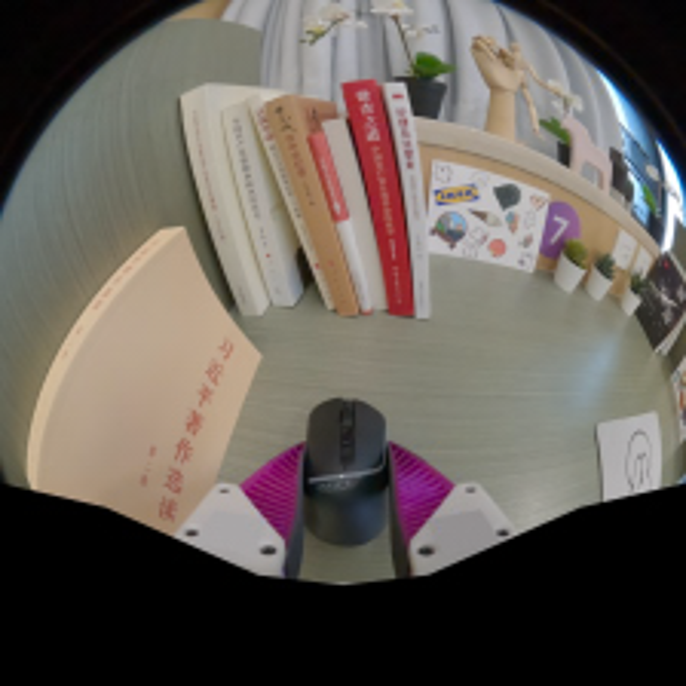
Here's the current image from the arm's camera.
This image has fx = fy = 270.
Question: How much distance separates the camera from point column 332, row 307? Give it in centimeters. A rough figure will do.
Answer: 29

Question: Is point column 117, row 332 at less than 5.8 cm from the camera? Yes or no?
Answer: No.

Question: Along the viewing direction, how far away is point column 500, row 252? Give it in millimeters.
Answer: 355

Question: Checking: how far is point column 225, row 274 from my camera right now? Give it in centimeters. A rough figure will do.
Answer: 25

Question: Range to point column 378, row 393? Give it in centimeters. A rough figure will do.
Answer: 23

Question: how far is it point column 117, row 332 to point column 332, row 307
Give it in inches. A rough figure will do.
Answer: 8

